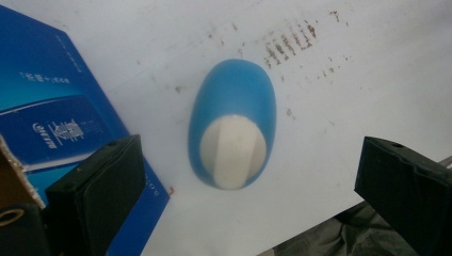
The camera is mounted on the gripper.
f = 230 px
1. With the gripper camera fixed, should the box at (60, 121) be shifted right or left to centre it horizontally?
right
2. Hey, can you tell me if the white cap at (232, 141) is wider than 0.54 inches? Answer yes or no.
yes
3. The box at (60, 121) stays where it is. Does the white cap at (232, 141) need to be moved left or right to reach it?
left
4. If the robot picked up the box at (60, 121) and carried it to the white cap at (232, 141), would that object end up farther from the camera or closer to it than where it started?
closer
